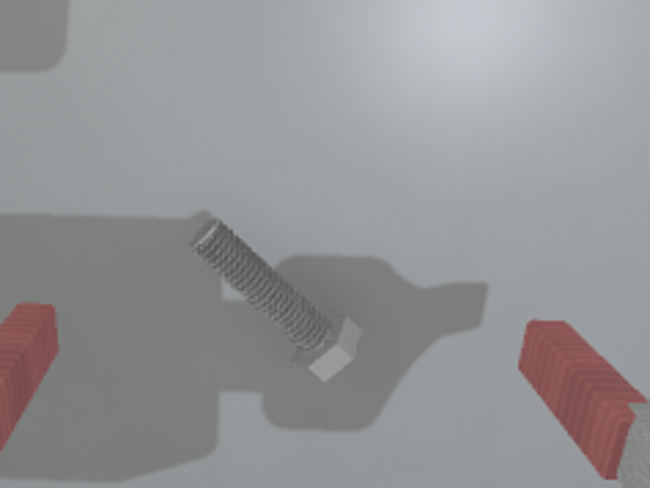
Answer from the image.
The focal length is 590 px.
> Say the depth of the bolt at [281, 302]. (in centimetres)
Around 13.7 cm.
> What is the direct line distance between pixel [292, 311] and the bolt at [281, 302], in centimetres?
Roughly 0.3 cm in a straight line.
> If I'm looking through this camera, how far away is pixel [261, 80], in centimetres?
Roughly 12.9 cm from the viewpoint.
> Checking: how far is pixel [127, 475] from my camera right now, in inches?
Looks like 6.5 in.
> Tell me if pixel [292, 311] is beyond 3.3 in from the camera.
yes
